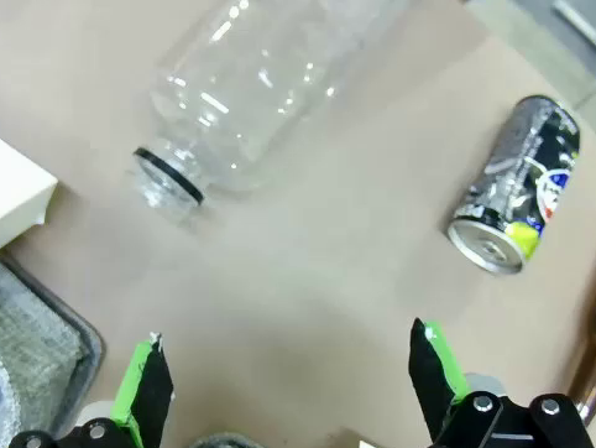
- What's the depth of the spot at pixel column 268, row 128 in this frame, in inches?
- Approximately 10.4 inches.
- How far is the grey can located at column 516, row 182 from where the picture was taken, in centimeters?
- Estimated at 24.1 centimeters.
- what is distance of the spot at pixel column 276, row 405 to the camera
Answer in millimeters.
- It's roughly 243 millimeters from the lens.
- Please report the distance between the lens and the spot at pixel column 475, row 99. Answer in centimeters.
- I'd estimate 29.4 centimeters.
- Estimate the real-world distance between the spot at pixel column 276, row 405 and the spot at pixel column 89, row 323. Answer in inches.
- Straight line: 4.6 inches.
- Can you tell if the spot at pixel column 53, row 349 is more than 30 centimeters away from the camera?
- No
